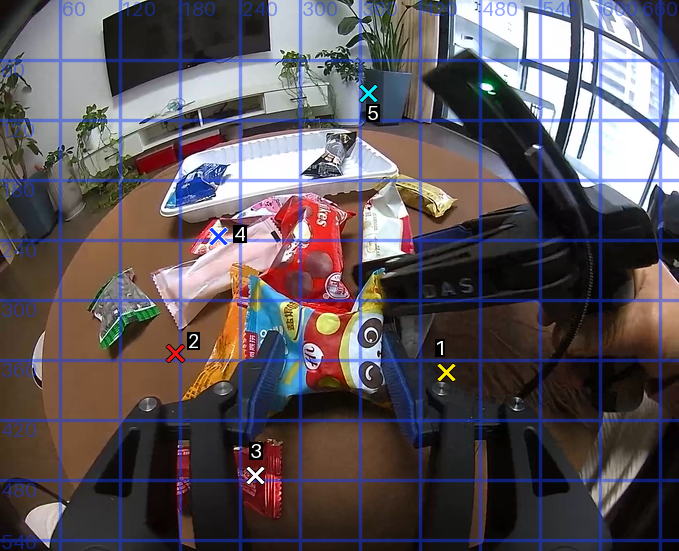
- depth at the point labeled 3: 11 centimeters
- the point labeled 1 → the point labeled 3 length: 14 centimeters
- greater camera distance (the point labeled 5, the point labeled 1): the point labeled 5
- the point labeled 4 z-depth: 25 centimeters
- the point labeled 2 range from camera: 18 centimeters
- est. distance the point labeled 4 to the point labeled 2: 13 centimeters
